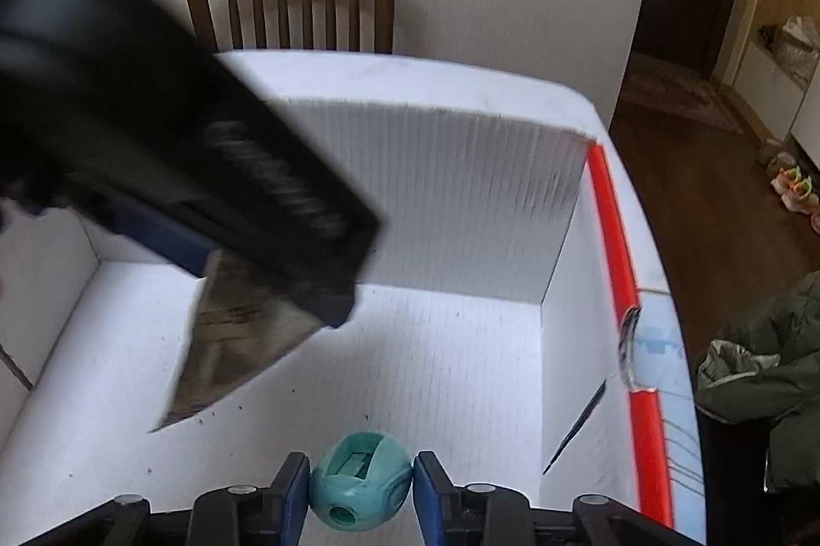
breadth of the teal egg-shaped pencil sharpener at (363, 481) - 0.029 m.
